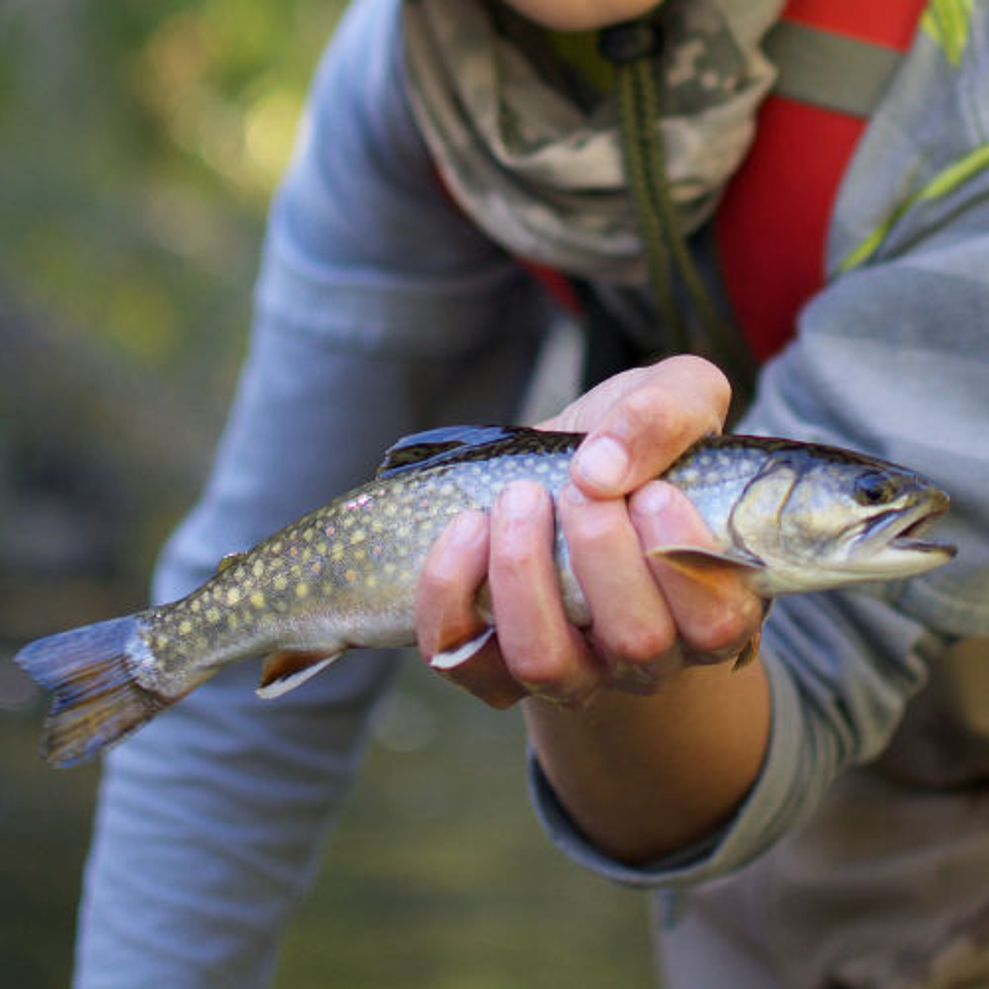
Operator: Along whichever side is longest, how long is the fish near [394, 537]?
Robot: roughly 235 mm
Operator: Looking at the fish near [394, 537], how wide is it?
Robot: roughly 54 mm
